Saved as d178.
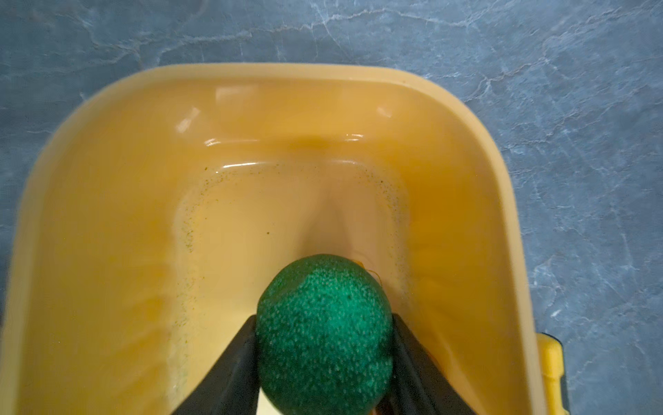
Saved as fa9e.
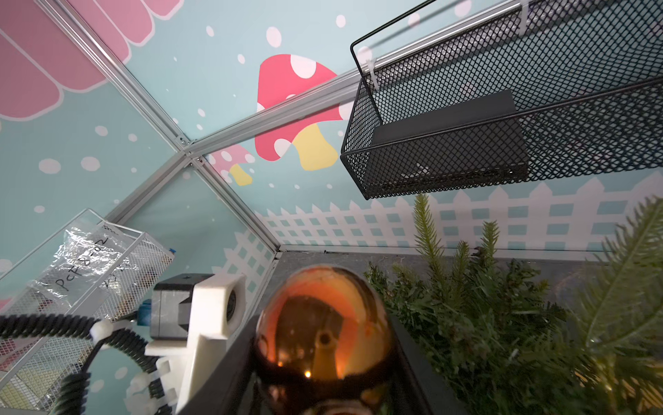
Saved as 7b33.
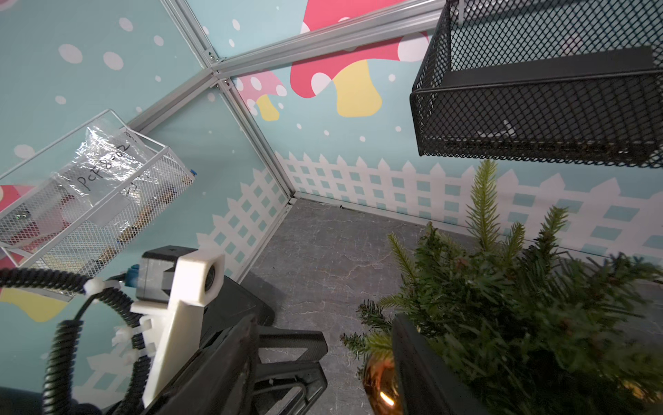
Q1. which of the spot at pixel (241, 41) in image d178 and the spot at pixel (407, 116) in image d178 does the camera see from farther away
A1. The spot at pixel (241, 41) in image d178.

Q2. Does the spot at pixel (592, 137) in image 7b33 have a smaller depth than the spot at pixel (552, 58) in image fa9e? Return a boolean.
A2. True

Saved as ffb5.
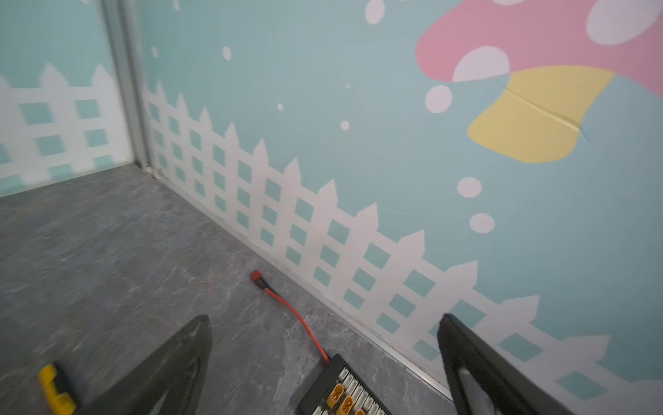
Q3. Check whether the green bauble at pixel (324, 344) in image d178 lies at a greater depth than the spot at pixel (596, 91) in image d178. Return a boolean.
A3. False

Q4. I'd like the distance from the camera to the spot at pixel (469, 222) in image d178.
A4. About 0.096 m.

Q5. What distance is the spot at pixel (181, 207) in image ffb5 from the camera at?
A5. About 0.408 m.

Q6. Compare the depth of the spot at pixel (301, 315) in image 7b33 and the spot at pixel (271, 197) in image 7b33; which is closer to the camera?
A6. The spot at pixel (301, 315) in image 7b33.

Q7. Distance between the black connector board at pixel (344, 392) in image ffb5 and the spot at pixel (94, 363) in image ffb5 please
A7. About 0.251 m.

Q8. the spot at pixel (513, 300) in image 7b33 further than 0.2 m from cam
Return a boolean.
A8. False

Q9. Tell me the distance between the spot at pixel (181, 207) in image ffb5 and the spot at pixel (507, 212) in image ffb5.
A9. About 0.469 m.

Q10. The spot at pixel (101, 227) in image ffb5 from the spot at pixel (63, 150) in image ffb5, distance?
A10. About 0.182 m.

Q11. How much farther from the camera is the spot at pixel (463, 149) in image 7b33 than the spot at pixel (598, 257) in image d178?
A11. 0.079 m.

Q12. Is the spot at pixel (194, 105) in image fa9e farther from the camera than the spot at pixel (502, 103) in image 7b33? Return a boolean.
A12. True

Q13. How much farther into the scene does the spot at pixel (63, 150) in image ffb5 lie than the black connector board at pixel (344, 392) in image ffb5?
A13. About 0.153 m.

